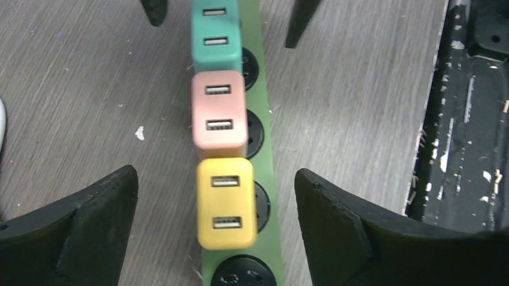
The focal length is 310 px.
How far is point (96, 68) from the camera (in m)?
0.238
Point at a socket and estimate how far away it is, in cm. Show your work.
Position in the image: (242, 284)
Endpoints: (212, 280), (275, 280)
Apparent span = 275 - 212 = 63 px
Actual span ≈ 3.5 cm
Depth = focal length × actual span / apparent span = 310 × 3.5 / 63 = 17.2 cm
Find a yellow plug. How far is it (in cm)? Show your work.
Position in the image: (228, 228)
Endpoints: (224, 158), (228, 249)
Apparent span = √((228 - 224)² + (249 - 158)²) = 91 px
Actual span ≈ 3.9 cm
Depth = focal length × actual span / apparent span = 310 × 3.9 / 91 = 13.3 cm
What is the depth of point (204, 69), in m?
0.156
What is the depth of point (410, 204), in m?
0.206
